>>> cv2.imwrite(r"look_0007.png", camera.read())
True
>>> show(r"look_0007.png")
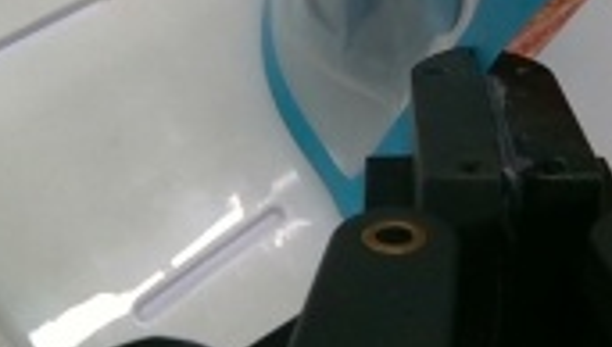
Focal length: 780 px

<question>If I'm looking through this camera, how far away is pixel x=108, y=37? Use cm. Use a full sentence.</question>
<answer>The camera sees pixel x=108, y=37 at a depth of 17.7 cm.</answer>
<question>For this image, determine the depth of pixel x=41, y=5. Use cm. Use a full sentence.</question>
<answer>In this image, the depth of pixel x=41, y=5 is roughly 17.7 cm.</answer>
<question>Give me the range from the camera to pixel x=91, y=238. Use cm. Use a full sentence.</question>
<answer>Looking through the camera, pixel x=91, y=238 is about 16.2 cm away.</answer>
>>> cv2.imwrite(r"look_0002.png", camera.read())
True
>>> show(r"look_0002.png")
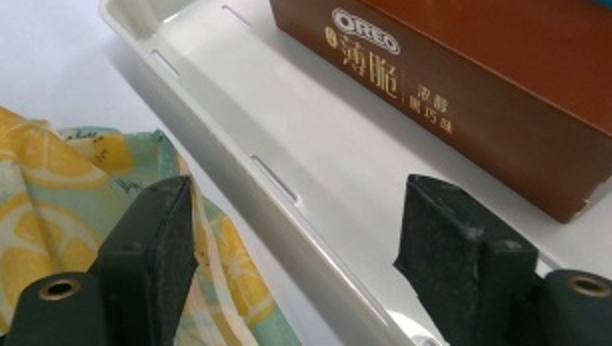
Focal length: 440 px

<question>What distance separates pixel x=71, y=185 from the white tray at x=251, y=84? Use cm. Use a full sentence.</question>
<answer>distance from pixel x=71, y=185 to the white tray at x=251, y=84 is roughly 14.1 cm</answer>
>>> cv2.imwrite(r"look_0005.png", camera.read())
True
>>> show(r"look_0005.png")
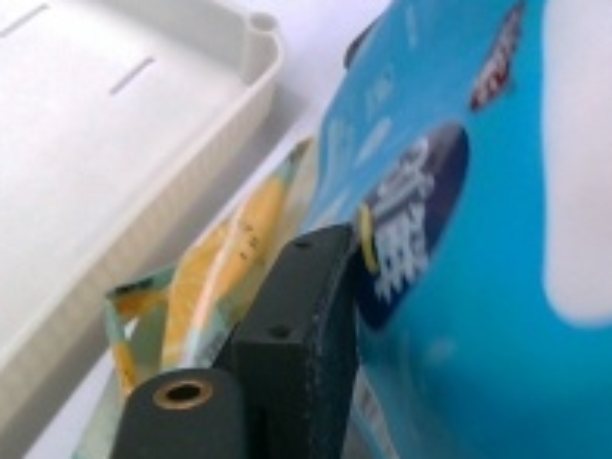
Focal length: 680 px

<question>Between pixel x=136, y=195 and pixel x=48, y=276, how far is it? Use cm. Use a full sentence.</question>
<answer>Measured in 3D, the distance from pixel x=48, y=276 to pixel x=136, y=195 is 5.4 cm.</answer>
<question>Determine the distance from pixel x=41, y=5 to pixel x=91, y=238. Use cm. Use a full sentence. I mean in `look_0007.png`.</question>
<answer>A straight line from pixel x=41, y=5 to pixel x=91, y=238 would be 5.5 cm long.</answer>
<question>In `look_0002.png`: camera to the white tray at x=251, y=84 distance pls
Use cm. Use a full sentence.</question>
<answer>The estimated depth of the white tray at x=251, y=84 from the camera is 24.6 cm.</answer>
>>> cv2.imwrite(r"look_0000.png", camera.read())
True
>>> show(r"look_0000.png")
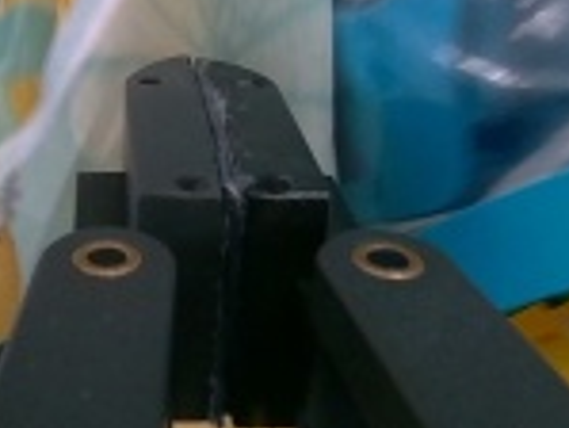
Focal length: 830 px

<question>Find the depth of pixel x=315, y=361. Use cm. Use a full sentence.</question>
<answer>The z-distance from the camera to pixel x=315, y=361 is 8.2 cm.</answer>
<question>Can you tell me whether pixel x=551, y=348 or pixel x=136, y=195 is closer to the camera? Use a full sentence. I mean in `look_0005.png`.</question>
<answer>From the camera's viewpoint, the closer of pixel x=551, y=348 and pixel x=136, y=195 is pixel x=551, y=348.</answer>
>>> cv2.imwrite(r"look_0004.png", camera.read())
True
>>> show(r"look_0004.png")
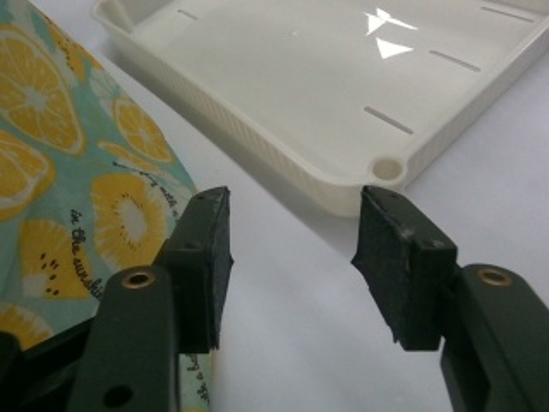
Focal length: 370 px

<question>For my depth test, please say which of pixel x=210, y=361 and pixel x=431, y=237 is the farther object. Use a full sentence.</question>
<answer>Comparing pixel x=431, y=237 and pixel x=210, y=361, the more distant object is pixel x=210, y=361.</answer>
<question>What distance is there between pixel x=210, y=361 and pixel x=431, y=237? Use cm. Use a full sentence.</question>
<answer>Taking depth into account, pixel x=210, y=361 and pixel x=431, y=237 are 12.8 cm apart.</answer>
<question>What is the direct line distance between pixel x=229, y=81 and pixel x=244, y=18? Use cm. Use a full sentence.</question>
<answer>The straight-line distance between pixel x=229, y=81 and pixel x=244, y=18 is 8.1 cm.</answer>
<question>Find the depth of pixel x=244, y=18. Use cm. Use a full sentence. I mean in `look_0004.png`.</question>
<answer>Along the camera's viewing axis, pixel x=244, y=18 is 32.3 cm out.</answer>
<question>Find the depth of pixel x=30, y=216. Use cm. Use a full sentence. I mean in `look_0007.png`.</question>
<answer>The camera is separated from pixel x=30, y=216 by 16.1 cm.</answer>
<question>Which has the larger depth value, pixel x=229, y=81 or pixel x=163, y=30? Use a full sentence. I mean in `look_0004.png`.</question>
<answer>For pixel x=229, y=81 versus pixel x=163, y=30, the deeper object is pixel x=163, y=30.</answer>
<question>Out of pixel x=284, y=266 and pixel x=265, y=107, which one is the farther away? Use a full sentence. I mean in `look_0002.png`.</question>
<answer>When pixel x=284, y=266 and pixel x=265, y=107 are compared by camera distance, the farther is pixel x=265, y=107.</answer>
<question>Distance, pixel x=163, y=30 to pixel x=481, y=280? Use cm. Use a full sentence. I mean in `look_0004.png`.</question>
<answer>The real-world distance between pixel x=163, y=30 and pixel x=481, y=280 is approximately 35.9 cm.</answer>
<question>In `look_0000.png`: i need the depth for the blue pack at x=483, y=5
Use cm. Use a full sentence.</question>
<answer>From the lens, the blue pack at x=483, y=5 is about 9.8 cm away.</answer>
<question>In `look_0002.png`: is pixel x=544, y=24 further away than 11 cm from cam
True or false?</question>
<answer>True.</answer>
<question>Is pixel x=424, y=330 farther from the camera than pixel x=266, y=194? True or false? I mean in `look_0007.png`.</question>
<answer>False.</answer>
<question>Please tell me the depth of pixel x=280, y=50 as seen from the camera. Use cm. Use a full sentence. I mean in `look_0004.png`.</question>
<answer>The depth of pixel x=280, y=50 is 28.6 cm.</answer>
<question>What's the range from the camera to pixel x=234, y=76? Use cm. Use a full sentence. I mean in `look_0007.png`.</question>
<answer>Pixel x=234, y=76 appears at a camera distance of 17.9 cm.</answer>
